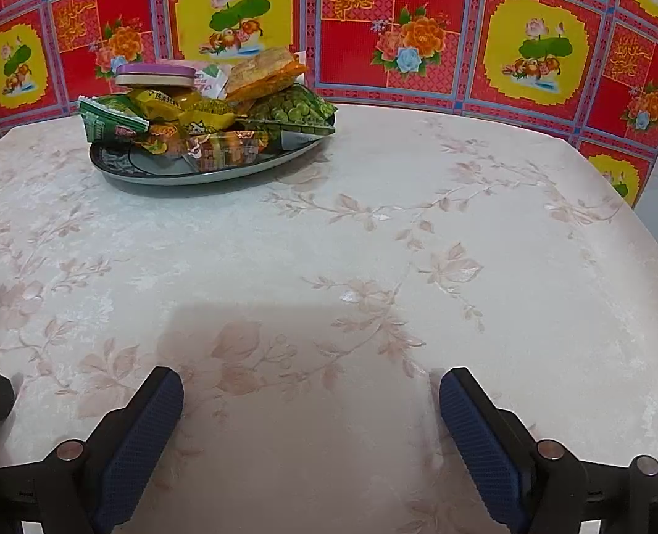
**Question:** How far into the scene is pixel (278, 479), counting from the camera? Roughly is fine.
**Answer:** 10 cm.

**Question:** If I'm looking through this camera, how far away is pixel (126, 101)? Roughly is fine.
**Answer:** 21 cm.

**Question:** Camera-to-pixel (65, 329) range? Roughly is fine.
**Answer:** 13 cm.

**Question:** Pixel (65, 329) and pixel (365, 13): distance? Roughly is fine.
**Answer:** 33 cm.

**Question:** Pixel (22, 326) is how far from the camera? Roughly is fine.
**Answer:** 13 cm.

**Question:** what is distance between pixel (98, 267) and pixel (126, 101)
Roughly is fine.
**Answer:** 13 cm.

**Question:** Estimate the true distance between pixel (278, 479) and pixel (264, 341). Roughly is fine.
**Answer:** 5 cm.

